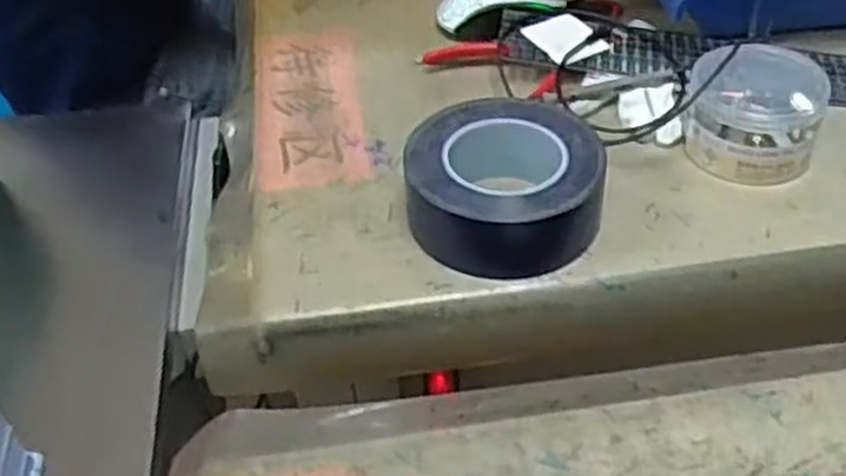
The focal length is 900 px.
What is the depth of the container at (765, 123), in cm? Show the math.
Opposite edges: (686, 112), (826, 112)
Physical span ≈ 10.4 cm
Apparent span = 826 - 686 = 140 px
Distance = focal length * physical span / apparent span = 900 * 10.4 / 140 = 66.9 cm
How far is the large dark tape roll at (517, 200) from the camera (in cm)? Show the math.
Opposite edges: (404, 178), (606, 178)
Physical span ≈ 13.8 cm
Apparent span = 606 - 404 = 202 px
Distance = focal length * physical span / apparent span = 900 * 13.8 / 202 = 61.5 cm
